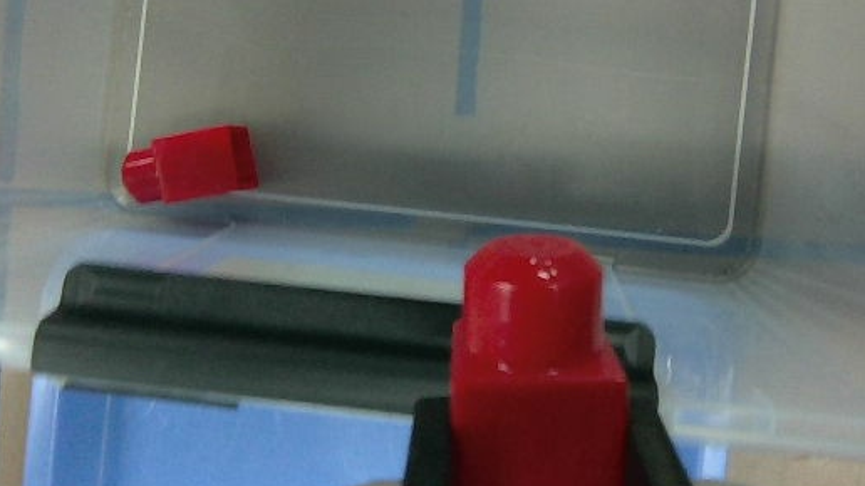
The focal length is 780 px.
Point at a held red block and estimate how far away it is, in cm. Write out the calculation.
Position in the image: (537, 394)
Edge pixels: (451, 397), (629, 397)
Size in the image = 629 - 451 = 178 px
Real size ≈ 3.4 cm
Depth = focal length * real size / size in the image = 780 * 3.4 / 178 = 14.9 cm
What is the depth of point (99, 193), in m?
0.400
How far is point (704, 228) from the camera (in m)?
0.390
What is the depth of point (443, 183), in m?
0.392
